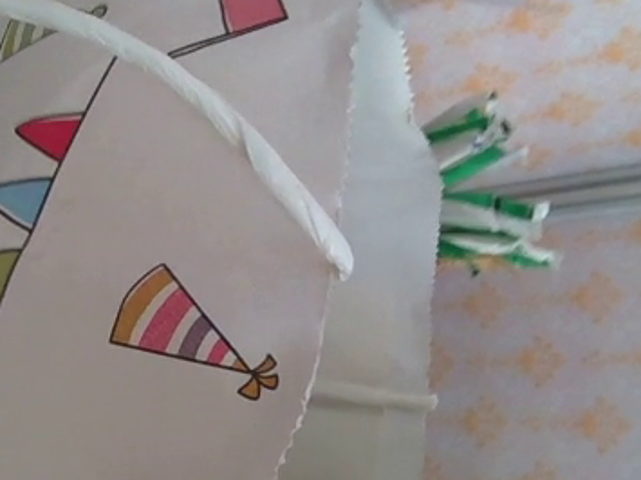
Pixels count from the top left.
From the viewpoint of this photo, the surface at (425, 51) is 69.1 centimeters away.
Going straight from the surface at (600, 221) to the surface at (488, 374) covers 21.6 centimeters.
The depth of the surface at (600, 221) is 84.8 centimeters.
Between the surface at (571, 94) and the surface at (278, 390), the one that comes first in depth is the surface at (278, 390).
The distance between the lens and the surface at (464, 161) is 47.8 centimeters.
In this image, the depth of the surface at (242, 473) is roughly 11.0 centimeters.
